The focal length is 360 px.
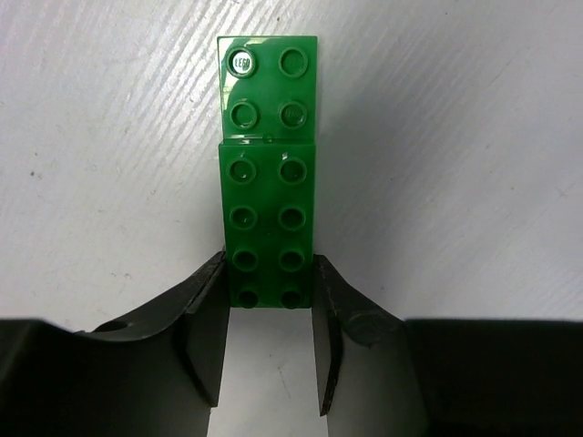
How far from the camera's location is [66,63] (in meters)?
0.122

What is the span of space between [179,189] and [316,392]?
0.397 ft

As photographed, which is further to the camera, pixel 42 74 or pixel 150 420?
pixel 42 74

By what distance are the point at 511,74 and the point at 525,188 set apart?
0.044m

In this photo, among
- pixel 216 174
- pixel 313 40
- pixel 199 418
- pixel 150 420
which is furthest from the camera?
pixel 216 174

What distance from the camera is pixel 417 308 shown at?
16.0 centimetres

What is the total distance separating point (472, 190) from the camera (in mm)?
139

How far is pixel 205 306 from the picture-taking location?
9.7cm

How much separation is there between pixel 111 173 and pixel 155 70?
0.042 m

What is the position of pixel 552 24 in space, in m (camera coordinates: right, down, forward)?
(0.088, -0.065, 0.117)

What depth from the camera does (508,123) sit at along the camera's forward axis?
12.9 centimetres

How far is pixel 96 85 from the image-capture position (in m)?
0.125

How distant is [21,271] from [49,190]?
4.2 cm

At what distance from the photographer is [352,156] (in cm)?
13.4

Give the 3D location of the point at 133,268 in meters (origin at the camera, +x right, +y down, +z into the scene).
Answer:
(-0.065, 0.020, 0.152)

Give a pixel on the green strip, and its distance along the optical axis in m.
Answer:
(270,173), 0.119 m

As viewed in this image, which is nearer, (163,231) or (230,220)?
(230,220)

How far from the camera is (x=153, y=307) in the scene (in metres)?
0.089
